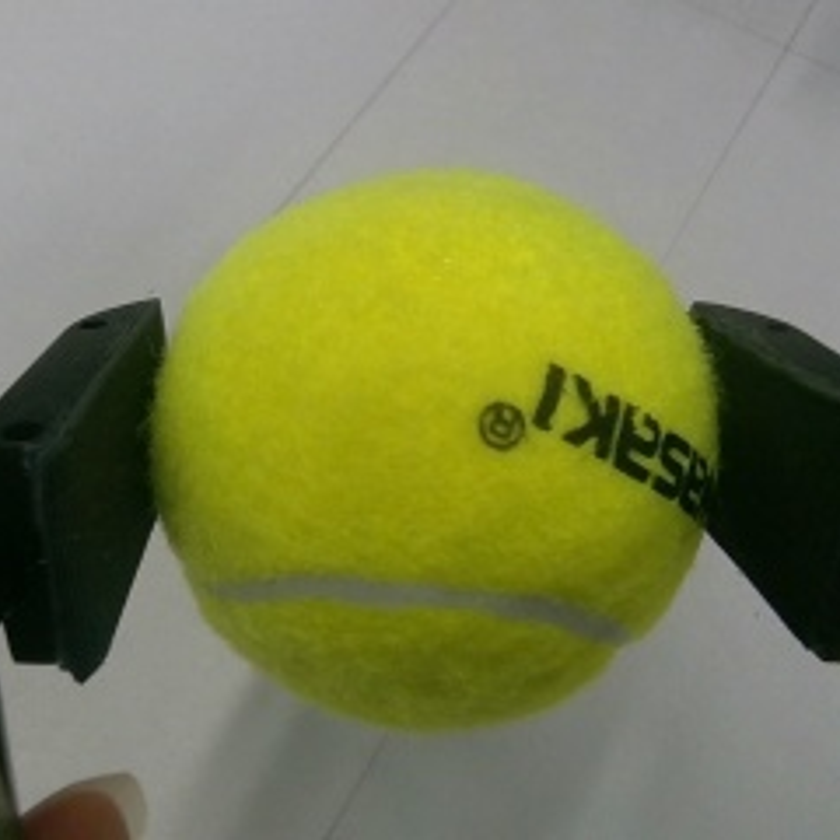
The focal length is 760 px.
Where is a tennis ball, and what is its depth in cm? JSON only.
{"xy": [432, 411], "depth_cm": 7.8}
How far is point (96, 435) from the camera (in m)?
0.085
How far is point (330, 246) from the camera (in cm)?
8.4
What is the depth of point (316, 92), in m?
0.212
